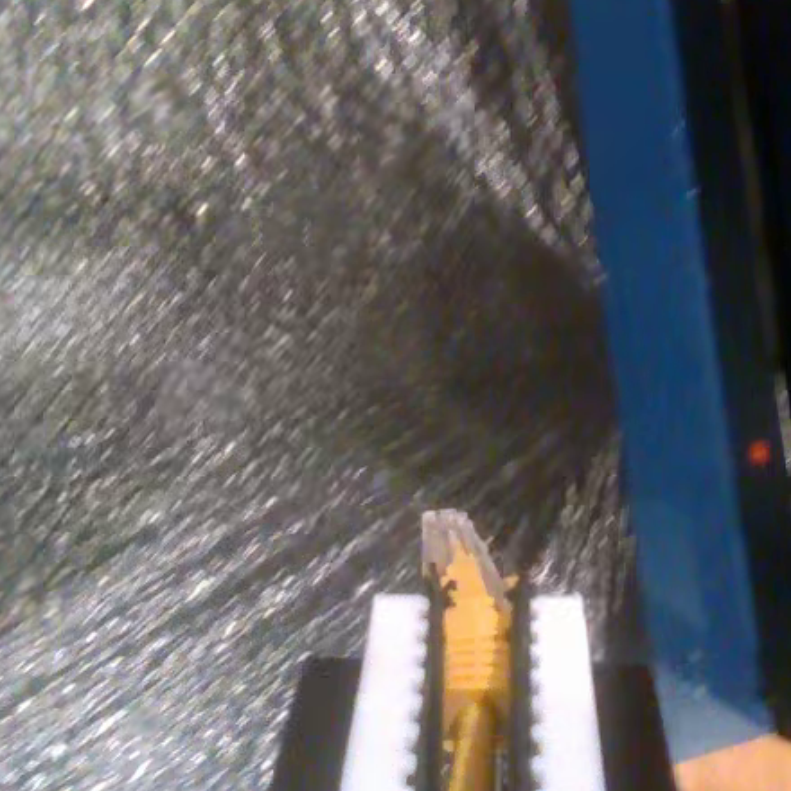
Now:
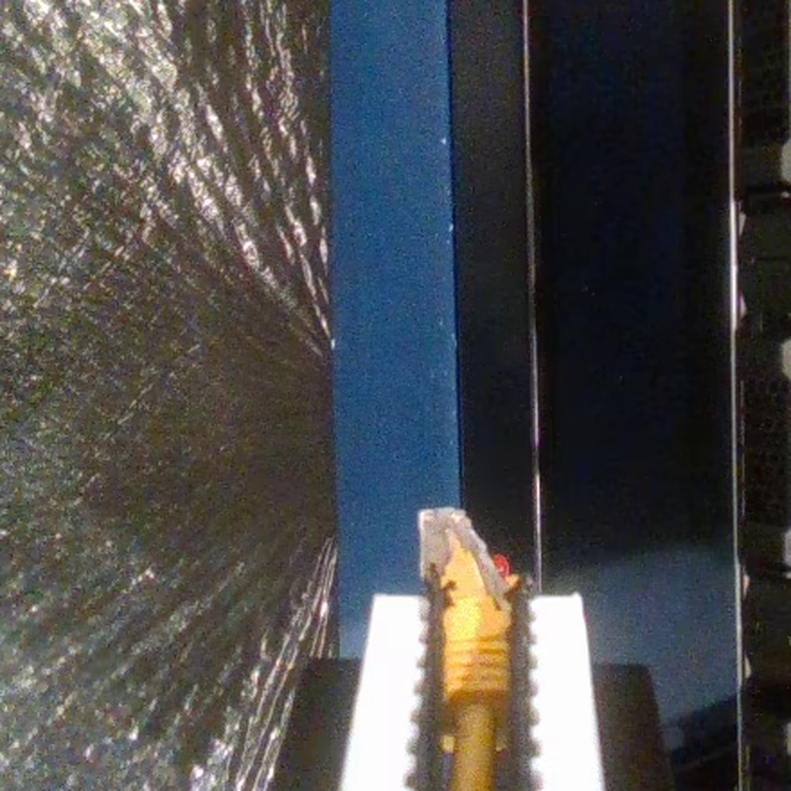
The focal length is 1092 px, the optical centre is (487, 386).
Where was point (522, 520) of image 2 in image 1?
[769, 417]
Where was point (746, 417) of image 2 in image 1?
out of view
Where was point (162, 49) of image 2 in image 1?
[462, 89]
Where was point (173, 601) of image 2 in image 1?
[499, 460]
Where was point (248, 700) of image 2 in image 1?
[557, 534]
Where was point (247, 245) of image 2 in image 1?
[529, 212]
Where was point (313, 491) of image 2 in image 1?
[593, 388]
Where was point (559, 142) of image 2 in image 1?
[772, 112]
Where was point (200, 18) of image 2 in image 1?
[486, 62]
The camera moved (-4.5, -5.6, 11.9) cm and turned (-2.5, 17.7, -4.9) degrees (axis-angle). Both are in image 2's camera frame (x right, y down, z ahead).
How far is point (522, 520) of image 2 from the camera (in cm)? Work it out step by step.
In image 1: (769, 417)
Lens distortion: small
With the camera's turn undone = (769, 417) rotated by (2.5, -17.7, 4.9) degrees = (424, 378)
Shift in y = 378 - 520 = -142 px
Pixels from centre = 378 - 386 = -8 px
Depth = (focal length * move down - pixels from centre * move ahead) / shift = (1092 * (-5.6) - (-8) * 11.9) / (-142) = (-6115.2 - (-95.2)) / (-142) = -6020 / (-142) = 42.4 cm
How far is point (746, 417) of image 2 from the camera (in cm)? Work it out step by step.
In image 1: out of view, so can't triangulate
Depth ≈ 32.8 cm
